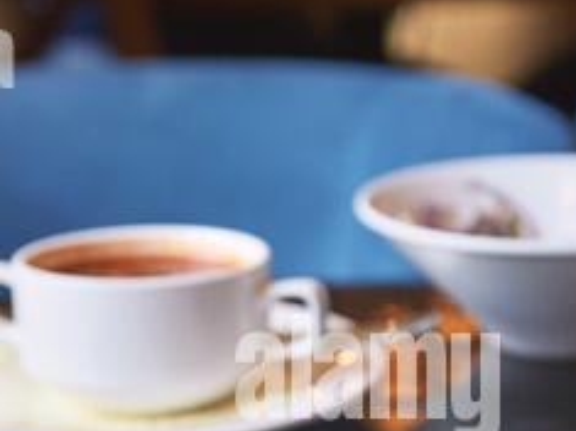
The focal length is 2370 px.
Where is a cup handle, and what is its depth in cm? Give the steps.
Pixel: (302, 314)
Opposite edges: (273, 282), (322, 331)
Span in the image = √((322 - 273)² + (331 - 282)²) = 69 px
Physical span ≈ 3.2 cm
Distance = focal length × physical span / span in the image = 2370 × 3.2 / 69 = 109.9 cm
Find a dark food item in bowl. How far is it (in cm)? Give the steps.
Pixel: (471, 214)
Opposite edges: (398, 214), (530, 224)
Span in the image = √((530 - 398)² + (224 - 214)²) = 132 px
Physical span ≈ 6.8 cm
Distance = focal length × physical span / span in the image = 2370 × 6.8 / 132 = 122.1 cm
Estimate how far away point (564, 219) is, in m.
1.237
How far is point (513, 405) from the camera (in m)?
1.064
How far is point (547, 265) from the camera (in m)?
1.075
